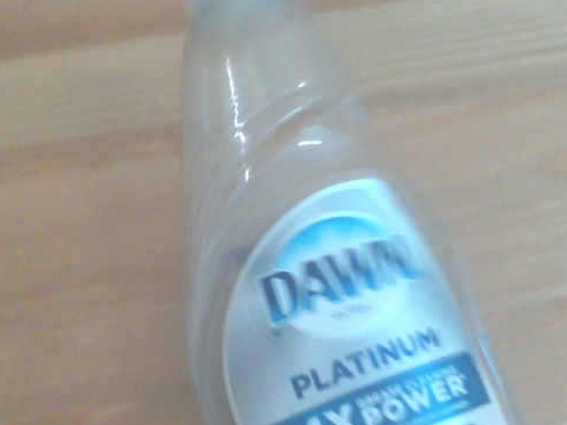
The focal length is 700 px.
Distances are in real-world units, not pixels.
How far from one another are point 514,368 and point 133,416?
150mm

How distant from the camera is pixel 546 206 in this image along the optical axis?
0.309m

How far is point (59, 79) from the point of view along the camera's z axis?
323mm

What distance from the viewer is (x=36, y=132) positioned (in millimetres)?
313

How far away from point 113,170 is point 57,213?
0.096 ft

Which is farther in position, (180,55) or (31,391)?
(180,55)

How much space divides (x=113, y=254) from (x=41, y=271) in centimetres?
2.9

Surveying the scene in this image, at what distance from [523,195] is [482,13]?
98 millimetres

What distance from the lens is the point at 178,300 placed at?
28.8 cm

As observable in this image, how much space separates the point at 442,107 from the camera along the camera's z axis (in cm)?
32.5

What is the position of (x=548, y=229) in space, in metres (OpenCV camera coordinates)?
(0.115, 0.007, 0.305)

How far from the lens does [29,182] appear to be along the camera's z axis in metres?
0.304

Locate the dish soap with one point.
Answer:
(328, 293)

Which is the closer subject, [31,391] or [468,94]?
[31,391]

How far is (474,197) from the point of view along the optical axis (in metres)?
0.309

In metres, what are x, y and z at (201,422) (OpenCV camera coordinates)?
(-0.031, 0.080, 0.271)

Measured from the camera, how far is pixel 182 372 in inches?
10.95
